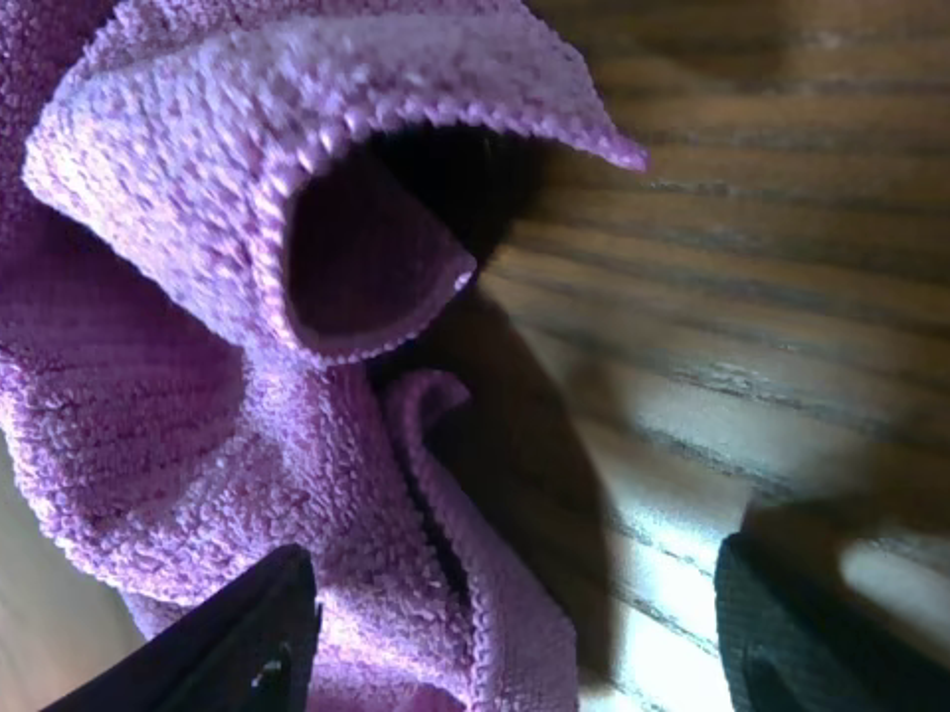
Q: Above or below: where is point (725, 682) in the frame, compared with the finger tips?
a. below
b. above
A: a
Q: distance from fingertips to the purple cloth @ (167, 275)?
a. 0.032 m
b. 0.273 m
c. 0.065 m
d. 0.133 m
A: c
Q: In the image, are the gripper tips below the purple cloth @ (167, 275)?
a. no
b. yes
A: b
